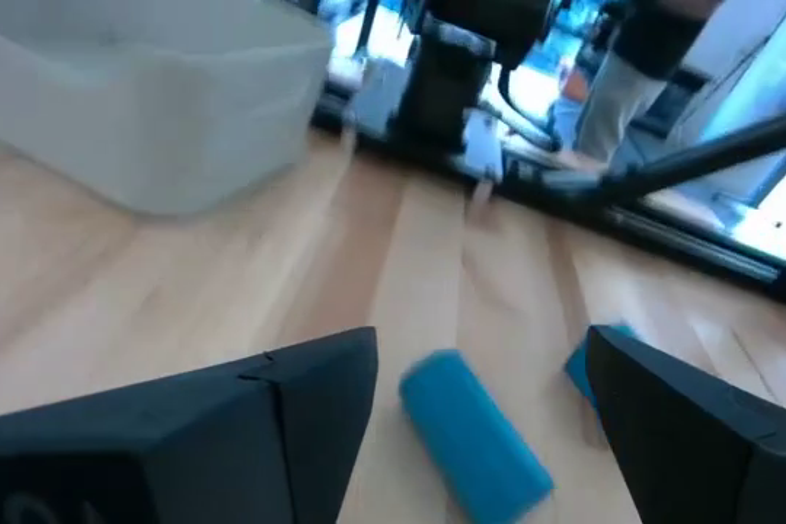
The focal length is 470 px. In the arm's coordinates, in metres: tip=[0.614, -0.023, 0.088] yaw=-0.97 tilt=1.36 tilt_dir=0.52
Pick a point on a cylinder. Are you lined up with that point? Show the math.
Cylinder: pixel (469, 435)
Spot straight below the gripper: below the picture
Error right in the picture ≈ 0.023 m
Error up in the picture ≈ 0.025 m
Picture right, in the arm's axes = (cos(yaw), sin(yaw)) = (cos(-0.97), sin(-0.97)) = (0.565, -0.825)
Picture up, in the arm's axes = (-sin(yaw), cos(yaw)) = (0.825, 0.565)
Move = error right · picture right + error up · picture up = 0.023 · (0.565, -0.825) + 0.025 · (0.825, 0.565) = (0.034, -0.005) m
Target = tip + move = (0.614, -0.023) + (0.034, -0.005) = (0.648, -0.028) m
Length of the move = √(0.034² + (-0.005)²) = 0.034 m
Lined up (within 0.02 m)? 0.034 ≥ 0.02, so no
